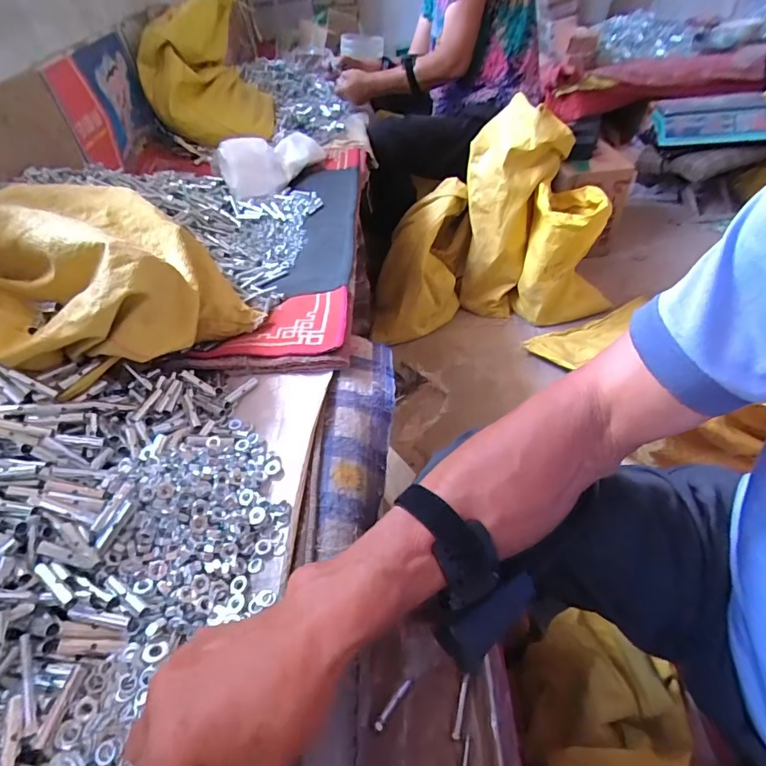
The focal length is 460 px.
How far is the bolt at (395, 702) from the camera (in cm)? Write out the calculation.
Opposite edges: (411, 679), (375, 731)
Physical size ≈ 6.0 cm
Apparent size = √((411 - 375)² + (731 - 679)²) = 63 px
Distance = focal length × physical size / apparent size = 460 × 6.0 / 63 = 43.8 cm
